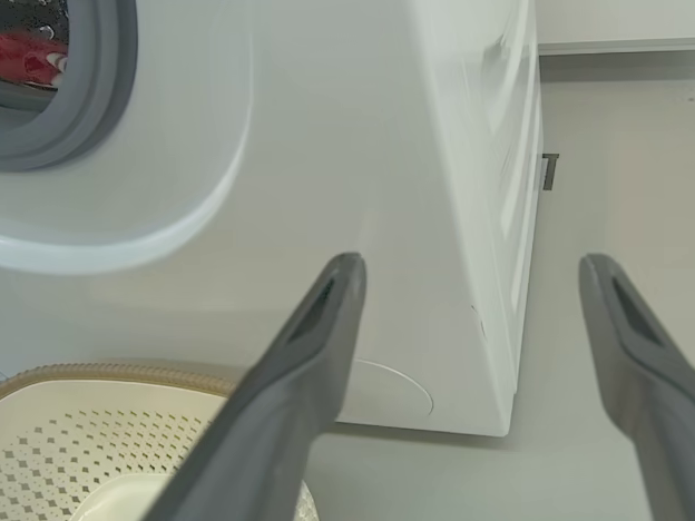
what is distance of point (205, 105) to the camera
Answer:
approx. 299 millimeters
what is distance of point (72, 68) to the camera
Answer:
approx. 306 millimeters
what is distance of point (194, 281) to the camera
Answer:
approx. 387 millimeters
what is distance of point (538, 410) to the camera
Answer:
approx. 475 millimeters
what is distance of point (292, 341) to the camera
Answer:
approx. 92 millimeters
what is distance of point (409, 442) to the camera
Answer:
approx. 492 millimeters
